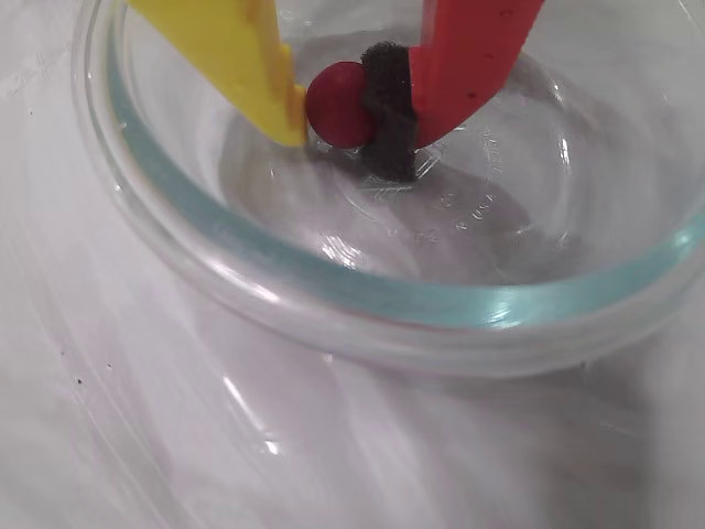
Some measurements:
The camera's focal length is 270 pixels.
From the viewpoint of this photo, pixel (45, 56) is 11.9 cm away.
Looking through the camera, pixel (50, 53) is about 11.9 cm away.
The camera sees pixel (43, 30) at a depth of 11.9 cm.
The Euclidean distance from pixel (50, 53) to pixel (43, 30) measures 1.3 cm.
